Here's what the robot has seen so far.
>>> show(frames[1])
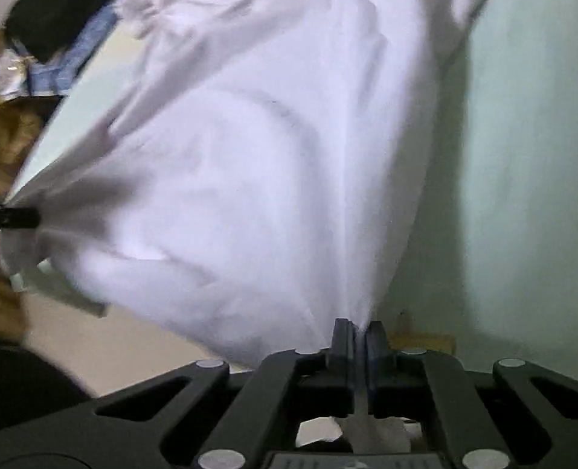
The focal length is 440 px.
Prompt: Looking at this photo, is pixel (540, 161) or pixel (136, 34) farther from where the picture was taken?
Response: pixel (136, 34)

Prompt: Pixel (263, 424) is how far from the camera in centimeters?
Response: 6.9

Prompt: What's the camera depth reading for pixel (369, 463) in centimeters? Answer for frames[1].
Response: 5.7

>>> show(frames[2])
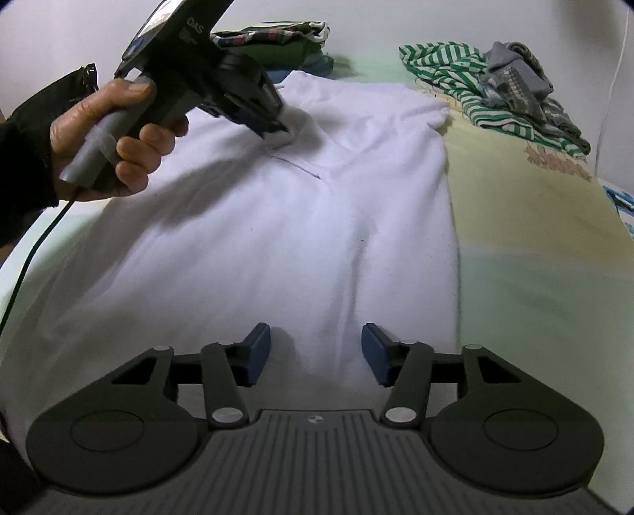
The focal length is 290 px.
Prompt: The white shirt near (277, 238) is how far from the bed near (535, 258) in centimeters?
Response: 20.8

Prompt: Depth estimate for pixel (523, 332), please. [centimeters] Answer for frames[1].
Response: 16.1

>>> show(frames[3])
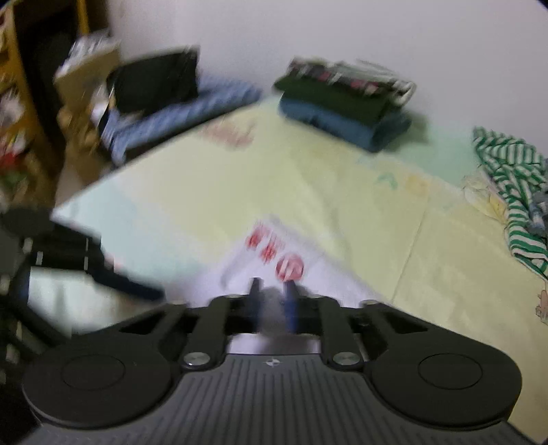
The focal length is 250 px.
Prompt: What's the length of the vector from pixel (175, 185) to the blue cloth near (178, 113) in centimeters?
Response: 33.5

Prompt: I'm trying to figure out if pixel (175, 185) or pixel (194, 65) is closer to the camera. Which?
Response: pixel (175, 185)

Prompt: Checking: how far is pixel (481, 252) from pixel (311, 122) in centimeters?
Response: 34.4

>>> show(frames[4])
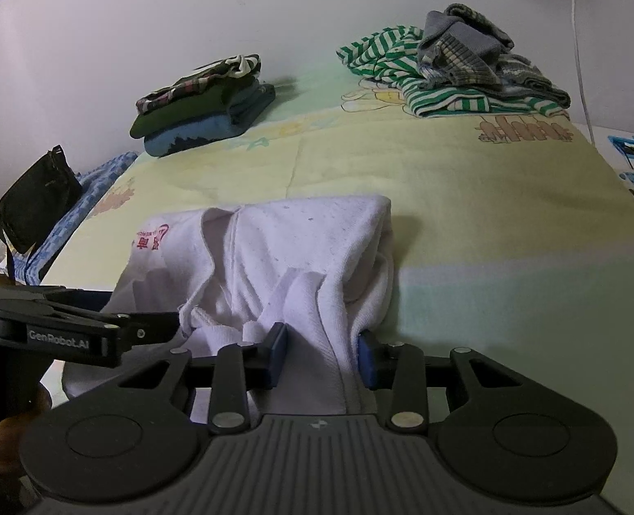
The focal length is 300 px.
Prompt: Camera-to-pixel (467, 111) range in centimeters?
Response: 31.6

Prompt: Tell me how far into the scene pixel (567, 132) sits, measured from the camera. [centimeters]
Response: 24.8

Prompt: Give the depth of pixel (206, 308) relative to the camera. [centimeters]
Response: 15.8

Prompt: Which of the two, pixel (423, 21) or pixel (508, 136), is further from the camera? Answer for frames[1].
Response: pixel (423, 21)

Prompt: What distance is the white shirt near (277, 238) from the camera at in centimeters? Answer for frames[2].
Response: 21.1

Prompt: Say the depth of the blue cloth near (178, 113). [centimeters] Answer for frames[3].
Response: 57.0

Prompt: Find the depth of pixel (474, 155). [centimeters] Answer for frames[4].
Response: 25.8

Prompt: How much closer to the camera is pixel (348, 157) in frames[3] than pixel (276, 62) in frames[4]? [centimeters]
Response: 18.1

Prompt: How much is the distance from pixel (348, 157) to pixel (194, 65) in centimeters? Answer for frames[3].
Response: 48.8

